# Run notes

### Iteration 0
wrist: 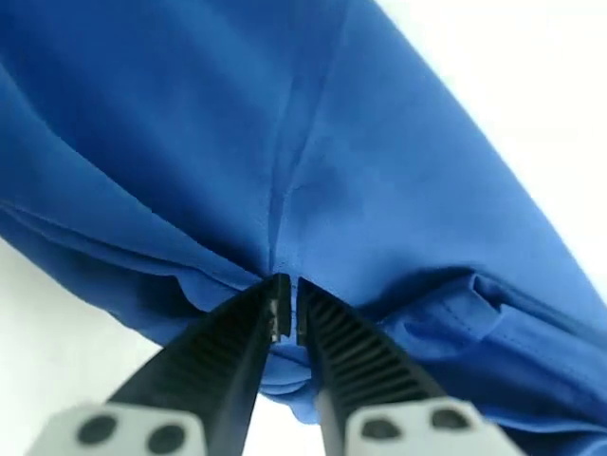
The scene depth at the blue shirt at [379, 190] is 13.4cm.
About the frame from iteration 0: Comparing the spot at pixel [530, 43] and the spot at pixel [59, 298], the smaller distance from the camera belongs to the spot at pixel [530, 43].

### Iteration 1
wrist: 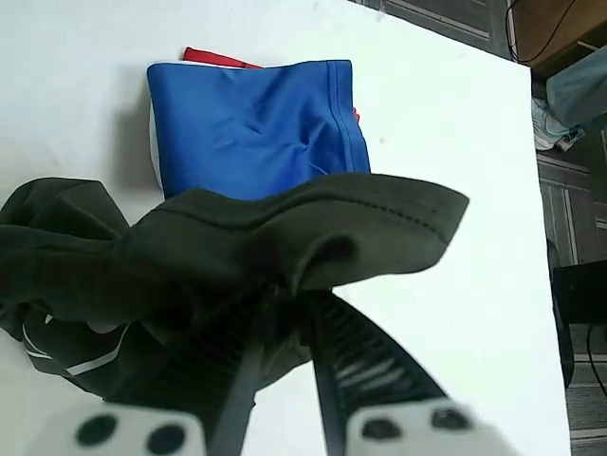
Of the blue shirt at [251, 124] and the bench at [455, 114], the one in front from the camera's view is the blue shirt.
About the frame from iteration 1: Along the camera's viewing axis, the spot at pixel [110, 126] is 33.6cm out.

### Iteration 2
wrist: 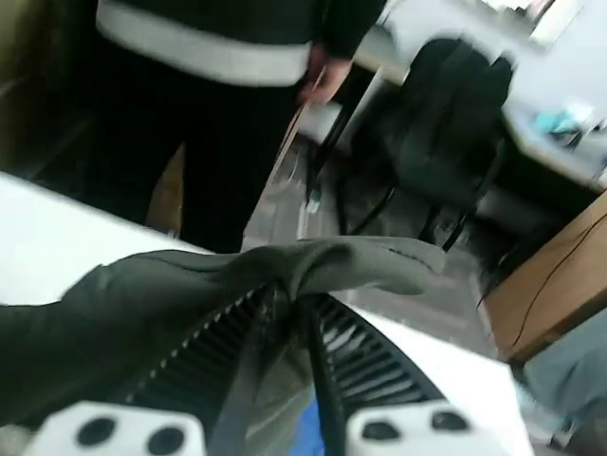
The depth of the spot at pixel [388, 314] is 154.7cm.
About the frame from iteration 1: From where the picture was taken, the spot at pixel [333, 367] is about 9.5cm away.

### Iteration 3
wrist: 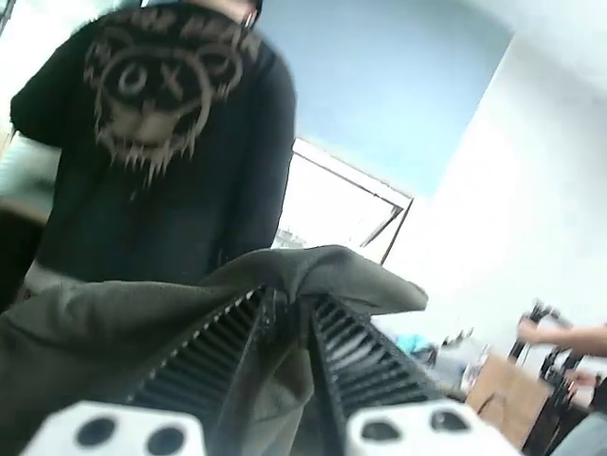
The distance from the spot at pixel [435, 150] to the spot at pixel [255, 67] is 183.4cm.
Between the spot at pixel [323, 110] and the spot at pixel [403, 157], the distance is 50.6cm.

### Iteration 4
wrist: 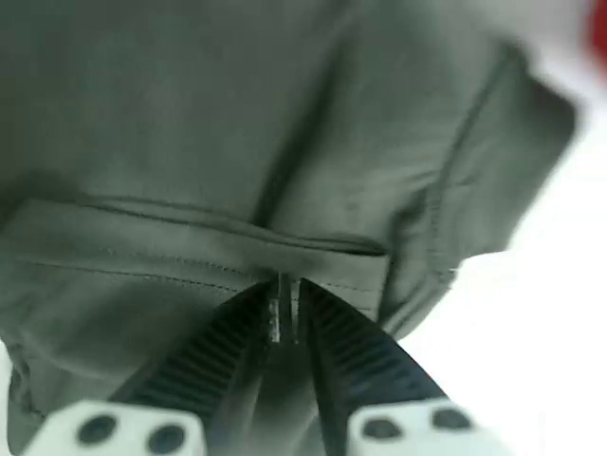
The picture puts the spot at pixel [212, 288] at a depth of 14.1cm.
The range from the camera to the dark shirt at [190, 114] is 12.3cm.
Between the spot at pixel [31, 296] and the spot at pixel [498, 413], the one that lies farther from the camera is the spot at pixel [498, 413].

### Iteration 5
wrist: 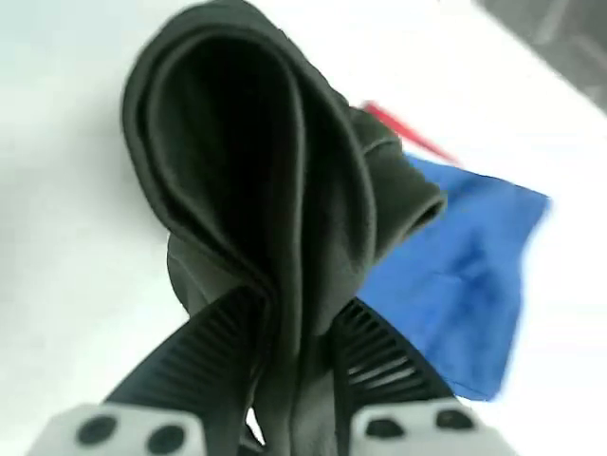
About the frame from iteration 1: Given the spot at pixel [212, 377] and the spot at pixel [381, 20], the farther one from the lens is the spot at pixel [381, 20].
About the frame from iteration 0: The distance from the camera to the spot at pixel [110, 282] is 14.0cm.
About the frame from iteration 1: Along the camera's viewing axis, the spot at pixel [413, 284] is 40.6cm out.
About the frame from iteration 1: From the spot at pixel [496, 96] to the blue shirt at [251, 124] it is 33.4cm.
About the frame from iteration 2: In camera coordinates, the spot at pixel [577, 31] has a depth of 186.8cm.
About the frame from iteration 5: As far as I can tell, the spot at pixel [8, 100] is 25.4cm from the camera.
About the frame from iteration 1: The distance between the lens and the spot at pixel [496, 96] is 50.8cm.
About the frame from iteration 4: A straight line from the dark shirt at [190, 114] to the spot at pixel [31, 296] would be 7.8cm long.
